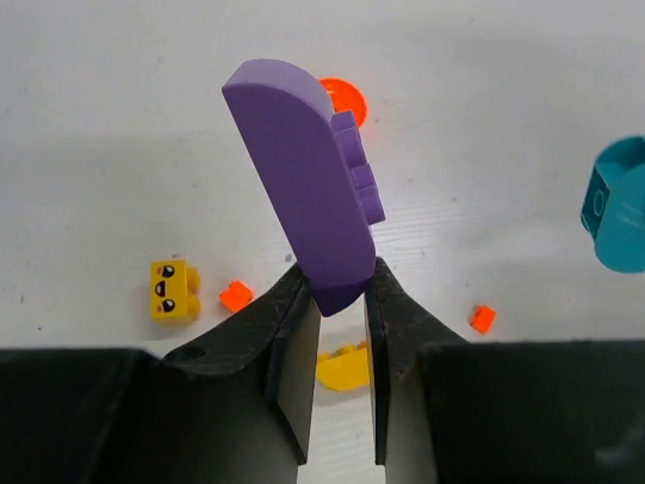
[request] how long is the thing, the purple lego at pixel (305, 148)
Roughly is fine.
[reply] 6 cm.
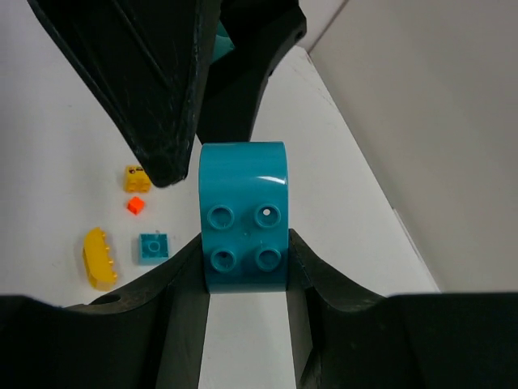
[request] how long is the thing, the teal lego at pixel (244, 176)
Roughly is fine.
[reply] 6 cm.
